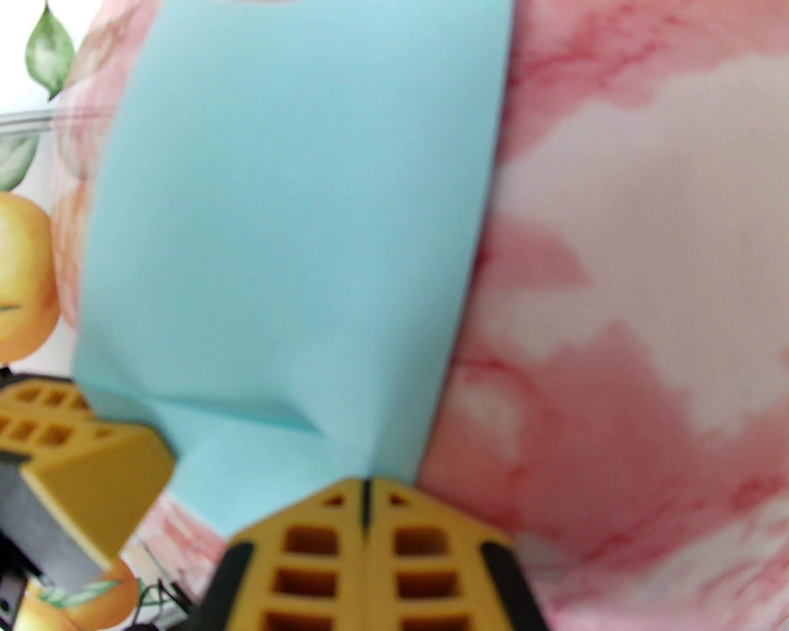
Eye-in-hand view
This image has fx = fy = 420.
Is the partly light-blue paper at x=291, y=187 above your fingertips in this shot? yes
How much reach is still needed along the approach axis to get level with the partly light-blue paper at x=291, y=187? 0.025 meters
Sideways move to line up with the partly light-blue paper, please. 0.019 meters to the left
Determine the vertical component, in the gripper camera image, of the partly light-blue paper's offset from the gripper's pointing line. 0.068 meters up
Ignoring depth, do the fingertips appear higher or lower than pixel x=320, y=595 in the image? higher
